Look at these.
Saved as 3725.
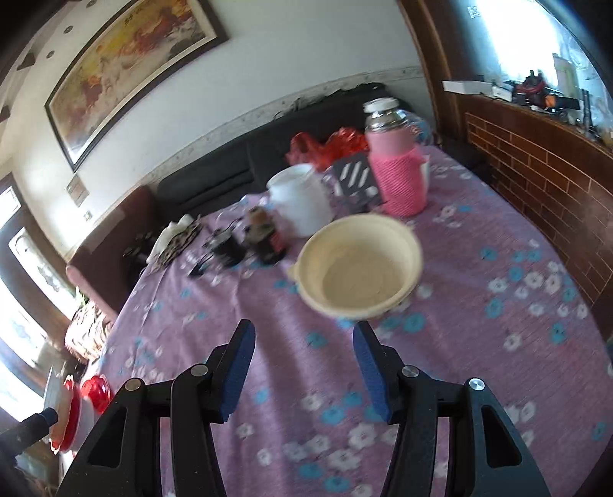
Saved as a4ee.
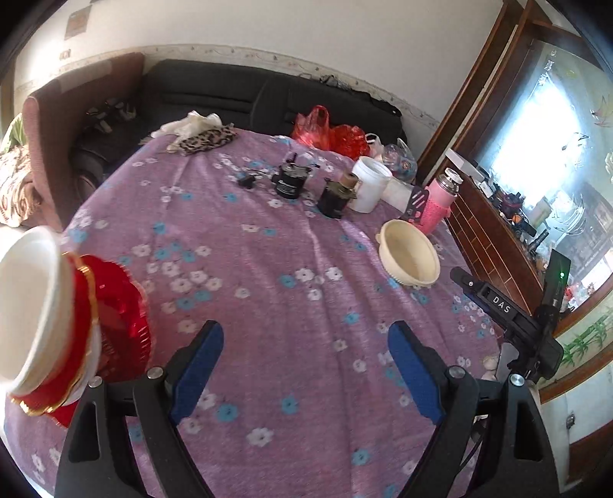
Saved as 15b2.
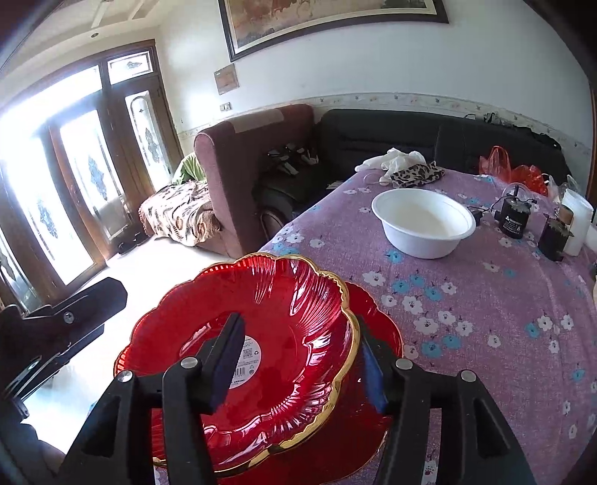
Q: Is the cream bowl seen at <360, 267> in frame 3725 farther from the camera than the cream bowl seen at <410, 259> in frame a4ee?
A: No.
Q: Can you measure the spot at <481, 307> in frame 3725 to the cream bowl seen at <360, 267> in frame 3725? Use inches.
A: 6.5 inches.
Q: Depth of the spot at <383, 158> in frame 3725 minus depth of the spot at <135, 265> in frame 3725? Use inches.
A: -37.4 inches.
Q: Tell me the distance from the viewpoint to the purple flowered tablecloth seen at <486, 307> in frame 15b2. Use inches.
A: 7.6 inches.
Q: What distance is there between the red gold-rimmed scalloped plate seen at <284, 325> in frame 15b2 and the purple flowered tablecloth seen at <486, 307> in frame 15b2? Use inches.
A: 9.2 inches.
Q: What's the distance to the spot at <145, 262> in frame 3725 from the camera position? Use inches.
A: 49.5 inches.
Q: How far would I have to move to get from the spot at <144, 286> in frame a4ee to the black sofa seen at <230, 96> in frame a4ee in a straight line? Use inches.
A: 53.4 inches.
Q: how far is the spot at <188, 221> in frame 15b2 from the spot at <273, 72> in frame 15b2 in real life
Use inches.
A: 57.5 inches.
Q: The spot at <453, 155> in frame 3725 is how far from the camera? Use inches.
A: 33.9 inches.
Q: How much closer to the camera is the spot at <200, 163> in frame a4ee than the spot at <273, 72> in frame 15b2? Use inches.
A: 45.7 inches.
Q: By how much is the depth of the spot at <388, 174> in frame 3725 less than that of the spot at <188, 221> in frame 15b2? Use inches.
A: 49.0 inches.
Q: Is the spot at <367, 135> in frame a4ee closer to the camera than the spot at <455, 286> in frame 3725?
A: No.
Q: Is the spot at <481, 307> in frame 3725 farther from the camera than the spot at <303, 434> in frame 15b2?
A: Yes.
